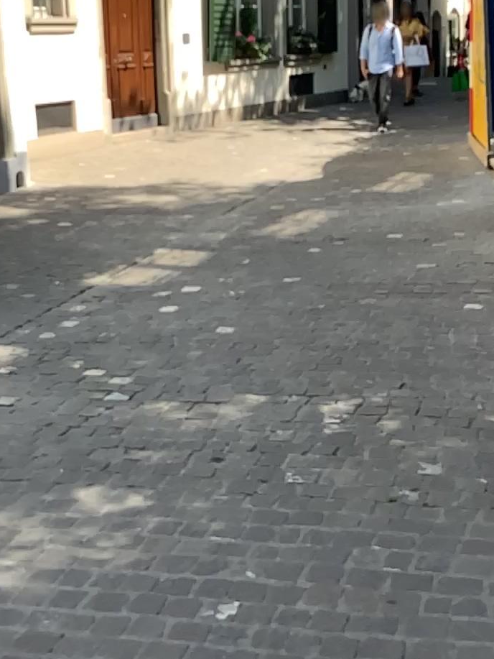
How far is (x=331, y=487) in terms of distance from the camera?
3548 mm

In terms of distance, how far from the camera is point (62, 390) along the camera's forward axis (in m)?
4.66

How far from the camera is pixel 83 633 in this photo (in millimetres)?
2778

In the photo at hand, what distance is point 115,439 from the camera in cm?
409

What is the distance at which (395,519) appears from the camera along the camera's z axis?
329cm

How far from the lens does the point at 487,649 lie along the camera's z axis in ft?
8.52

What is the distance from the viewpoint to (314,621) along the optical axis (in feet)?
9.05

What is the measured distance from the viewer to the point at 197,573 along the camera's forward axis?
9.98ft

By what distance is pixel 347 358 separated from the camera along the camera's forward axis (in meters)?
4.86
